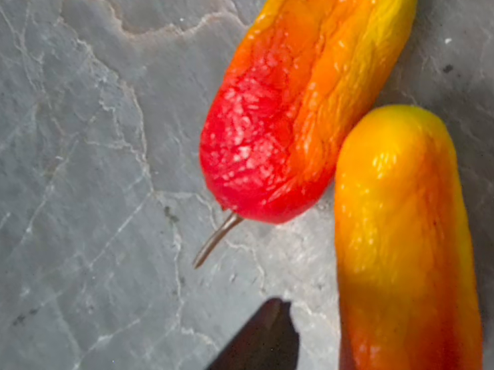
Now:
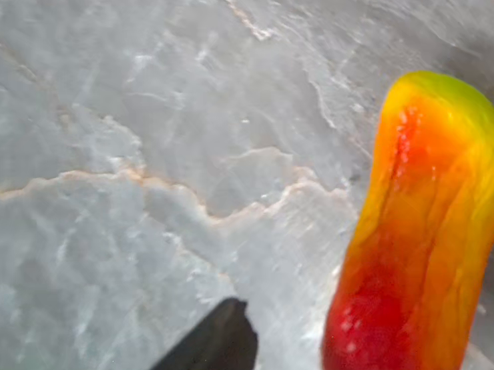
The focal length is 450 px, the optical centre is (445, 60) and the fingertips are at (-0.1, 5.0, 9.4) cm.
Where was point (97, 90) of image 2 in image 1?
out of view
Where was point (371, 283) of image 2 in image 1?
[255, 69]
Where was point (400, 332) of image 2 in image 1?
[278, 119]
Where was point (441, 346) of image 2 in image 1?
[317, 144]
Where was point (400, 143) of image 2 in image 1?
out of view
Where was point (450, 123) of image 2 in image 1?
out of view
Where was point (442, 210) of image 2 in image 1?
[338, 22]
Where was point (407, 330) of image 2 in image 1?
[285, 119]
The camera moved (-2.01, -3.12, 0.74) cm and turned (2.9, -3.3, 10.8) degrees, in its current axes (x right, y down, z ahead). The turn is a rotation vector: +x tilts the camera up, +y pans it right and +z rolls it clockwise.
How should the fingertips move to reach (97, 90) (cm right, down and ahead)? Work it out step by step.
In image 1: out of view, so can't triangulate
Depth: about 16.9 cm
Right of the camera = (x - centre x) * depth / focal length = (97 - 445) * 16.9 / 450 = -13.1 cm
Down from the camera = (y - centre y) * depth / focal length = (90 - 60) * 16.9 / 450 = 1.1 cm
From the fingertips = (right, down, depth) - fingertips = (-13.1, 1.1, 16.9) - (-0.1, 5.0, 9.4) = (-13.0, -3.9, 7.5) cm
Between the fingers? no
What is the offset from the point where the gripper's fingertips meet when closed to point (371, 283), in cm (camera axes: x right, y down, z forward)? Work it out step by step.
In image 1: (255, 69)
Lens distortion: small, but non-square pixels can throw off triangulation
Depth: about 10.2 cm
Right of the camera: about -1.7 cm
Down from the camera: about 4.7 cm
From the fingertips = (right, down, depth) - fingertips = (-1.7, 4.7, 10.2) - (-0.1, 5.0, 9.4) = (-1.6, -0.3, 0.8) cm
Between the fingers? maybe
